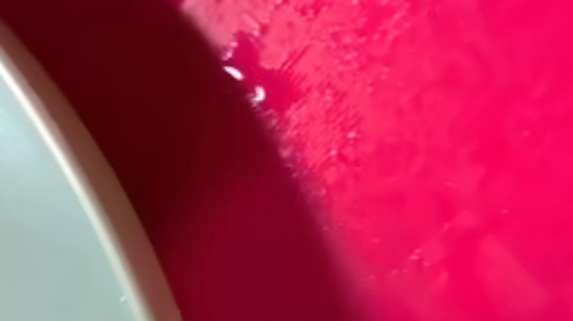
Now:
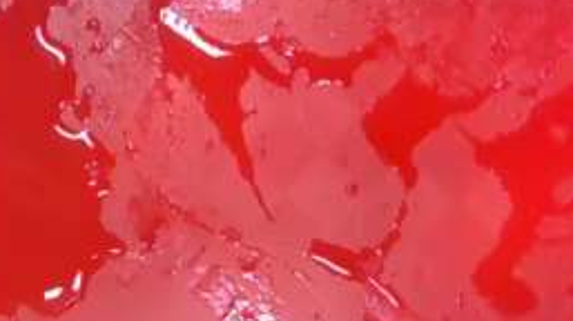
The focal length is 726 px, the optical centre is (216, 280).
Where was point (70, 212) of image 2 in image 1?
out of view
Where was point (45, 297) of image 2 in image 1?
out of view
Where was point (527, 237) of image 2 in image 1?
out of view
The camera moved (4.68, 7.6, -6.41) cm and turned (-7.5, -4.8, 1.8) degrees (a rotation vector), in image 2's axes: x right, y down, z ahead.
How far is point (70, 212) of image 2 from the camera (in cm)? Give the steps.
Same point in image 1: out of view, so can't triangulate
Depth by eye ≈ 18.3 cm
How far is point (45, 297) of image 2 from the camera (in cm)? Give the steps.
Same point in image 1: out of view, so can't triangulate
Depth by eye ≈ 19.9 cm
